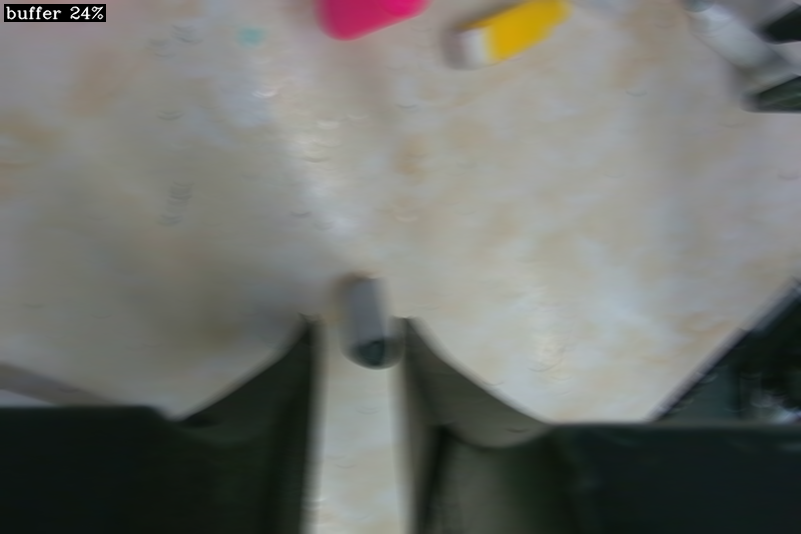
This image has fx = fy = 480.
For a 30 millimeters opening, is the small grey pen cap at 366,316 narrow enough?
yes
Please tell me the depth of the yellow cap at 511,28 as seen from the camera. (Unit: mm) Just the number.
147
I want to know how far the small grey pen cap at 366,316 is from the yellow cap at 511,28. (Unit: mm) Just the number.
99
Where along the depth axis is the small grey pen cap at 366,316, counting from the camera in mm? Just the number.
142
